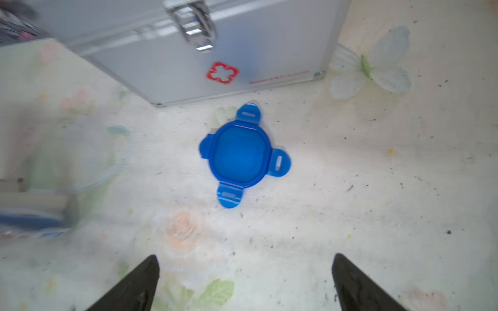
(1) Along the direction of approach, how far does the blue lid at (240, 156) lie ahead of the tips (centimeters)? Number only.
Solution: 15.2
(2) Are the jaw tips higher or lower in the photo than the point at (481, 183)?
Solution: lower
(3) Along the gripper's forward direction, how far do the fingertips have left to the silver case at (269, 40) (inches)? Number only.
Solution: 5.5
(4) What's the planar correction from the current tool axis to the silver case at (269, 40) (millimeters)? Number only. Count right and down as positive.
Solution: (23, -111)
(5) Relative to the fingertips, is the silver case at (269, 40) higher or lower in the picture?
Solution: higher
